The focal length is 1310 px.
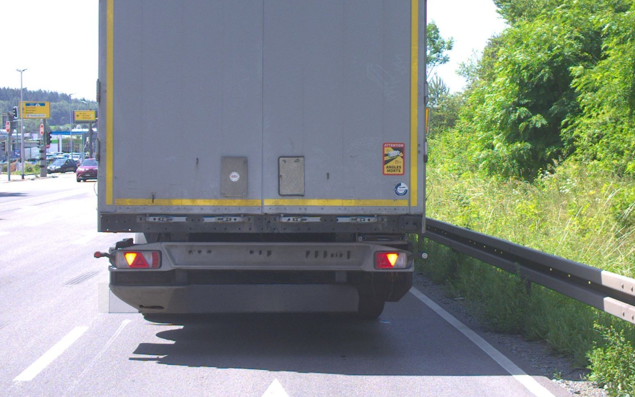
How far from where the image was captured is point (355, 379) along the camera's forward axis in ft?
31.7

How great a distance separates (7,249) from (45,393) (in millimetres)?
13917

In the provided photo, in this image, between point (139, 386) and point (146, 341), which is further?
point (146, 341)

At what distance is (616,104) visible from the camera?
76.3 ft

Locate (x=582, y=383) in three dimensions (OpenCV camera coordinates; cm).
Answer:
(194, 134, 961)

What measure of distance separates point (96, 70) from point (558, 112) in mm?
22496

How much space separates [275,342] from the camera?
11473mm

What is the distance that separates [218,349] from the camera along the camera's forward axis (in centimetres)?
1085

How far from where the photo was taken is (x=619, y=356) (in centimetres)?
940

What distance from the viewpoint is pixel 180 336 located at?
1174 centimetres

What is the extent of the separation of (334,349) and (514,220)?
52.9ft

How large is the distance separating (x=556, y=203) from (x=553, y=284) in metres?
13.0

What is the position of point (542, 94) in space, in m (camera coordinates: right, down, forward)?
(5.33, -2.44, 31.08)

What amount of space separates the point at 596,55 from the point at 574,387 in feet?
74.0

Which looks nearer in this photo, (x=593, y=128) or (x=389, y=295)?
(x=389, y=295)

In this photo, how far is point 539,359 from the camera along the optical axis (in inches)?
425

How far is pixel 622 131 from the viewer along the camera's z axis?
27.2 meters

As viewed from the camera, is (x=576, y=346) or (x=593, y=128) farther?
(x=593, y=128)

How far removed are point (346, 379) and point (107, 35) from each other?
3171mm

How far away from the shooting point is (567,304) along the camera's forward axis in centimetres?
1256

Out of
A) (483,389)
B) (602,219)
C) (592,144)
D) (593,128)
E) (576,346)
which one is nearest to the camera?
(483,389)

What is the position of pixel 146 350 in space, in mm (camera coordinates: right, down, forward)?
(-1373, 1216, 10528)

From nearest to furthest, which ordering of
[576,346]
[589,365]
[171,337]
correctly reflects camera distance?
[589,365]
[576,346]
[171,337]
